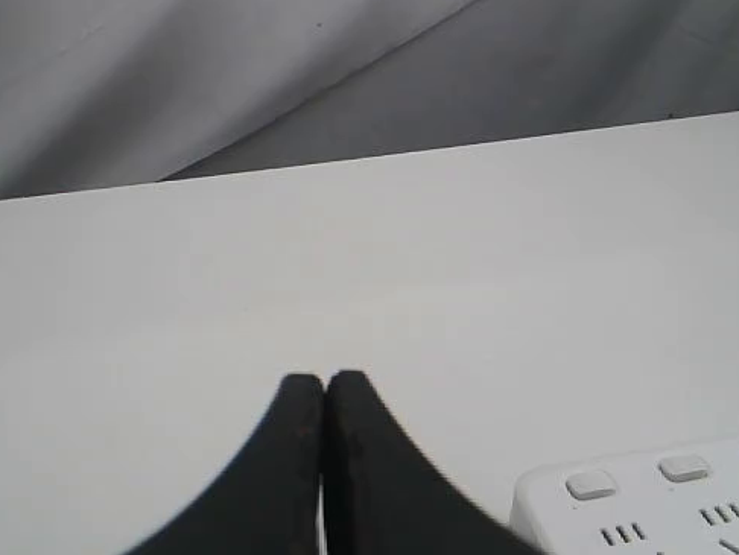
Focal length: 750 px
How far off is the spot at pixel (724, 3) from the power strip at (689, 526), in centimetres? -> 85.9
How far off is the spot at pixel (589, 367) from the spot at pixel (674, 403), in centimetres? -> 4.6
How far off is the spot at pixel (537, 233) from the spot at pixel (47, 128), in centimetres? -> 55.3
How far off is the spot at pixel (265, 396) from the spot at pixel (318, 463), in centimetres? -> 33.3
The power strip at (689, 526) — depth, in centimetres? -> 29.5
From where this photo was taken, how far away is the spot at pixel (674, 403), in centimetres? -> 39.8
